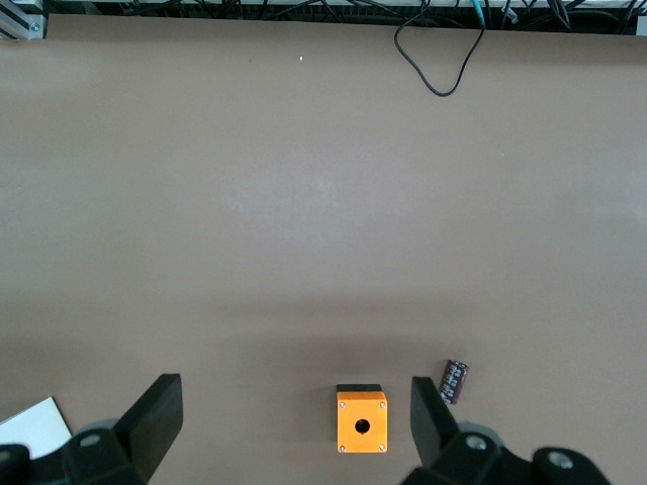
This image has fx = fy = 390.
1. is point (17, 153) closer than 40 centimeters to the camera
No
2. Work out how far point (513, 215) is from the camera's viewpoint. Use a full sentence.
Measured from the camera, point (513, 215) is 62.1 centimeters away.
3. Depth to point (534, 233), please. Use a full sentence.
Seen from the camera, point (534, 233) lies at a depth of 62.2 centimeters.
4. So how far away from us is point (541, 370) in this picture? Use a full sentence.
The range from the camera to point (541, 370) is 62.5 centimeters.
